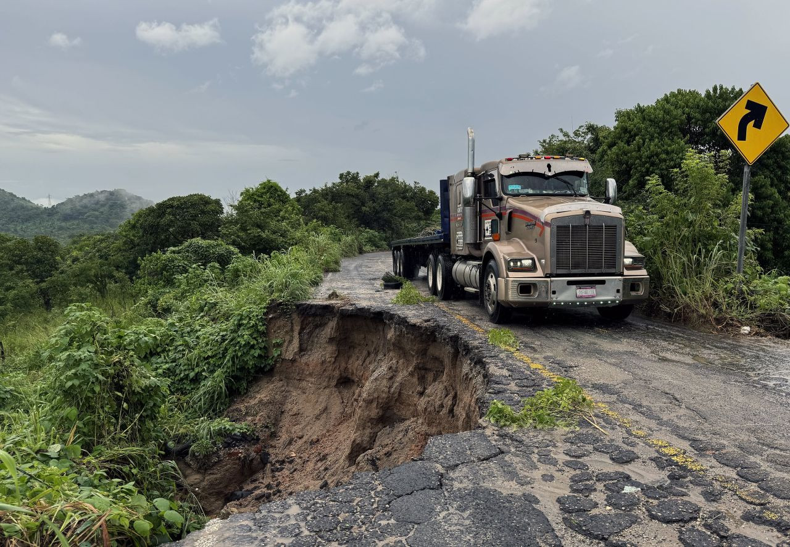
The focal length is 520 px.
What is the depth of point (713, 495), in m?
3.09
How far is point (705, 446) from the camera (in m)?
3.79
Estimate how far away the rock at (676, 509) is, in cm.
290.6
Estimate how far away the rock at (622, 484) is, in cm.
322.3
